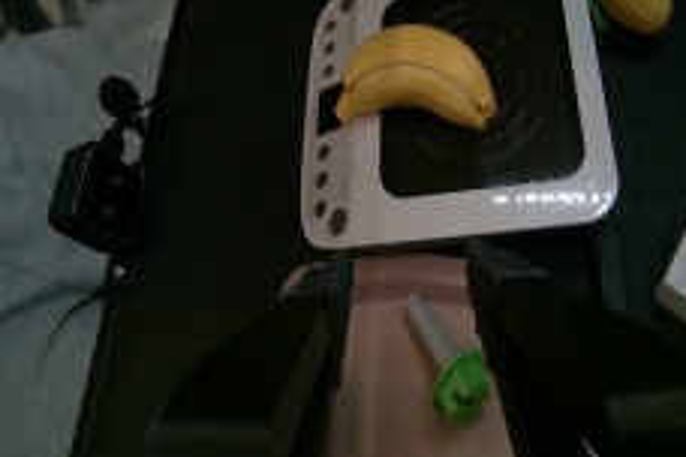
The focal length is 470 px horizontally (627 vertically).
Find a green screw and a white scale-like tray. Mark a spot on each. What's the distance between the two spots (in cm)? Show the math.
Green screw: at (461, 389), depth: about 23.3 cm
White scale-like tray: at (347, 202), depth: about 28.2 cm
Gap in the image plane: about 9.2 cm
Depth gap = 28.2 - 23.3 = 4.9 cm
Distance = sqrt(gap in the image plane^2 + depth gap^2) = sqrt(9.2^2 + 4.9^2) = 10.4 cm
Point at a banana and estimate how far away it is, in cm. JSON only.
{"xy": [407, 64], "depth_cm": 27.8}
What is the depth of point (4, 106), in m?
0.467
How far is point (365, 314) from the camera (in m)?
0.286
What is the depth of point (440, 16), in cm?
32.4
